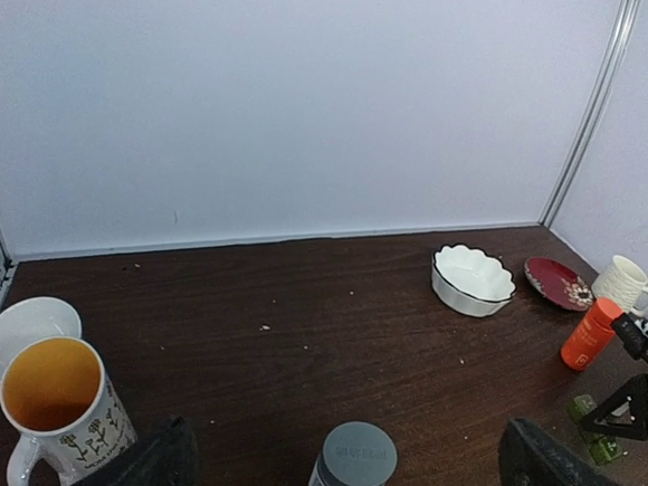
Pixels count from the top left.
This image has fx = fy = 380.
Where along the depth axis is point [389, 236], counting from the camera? 66.7 centimetres
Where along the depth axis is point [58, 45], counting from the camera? 35.1 centimetres
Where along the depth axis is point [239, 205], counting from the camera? 57.6 centimetres
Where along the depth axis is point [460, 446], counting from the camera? 34.1 centimetres
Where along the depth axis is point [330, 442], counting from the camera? 22.8 centimetres
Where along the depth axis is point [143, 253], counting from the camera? 52.3 centimetres
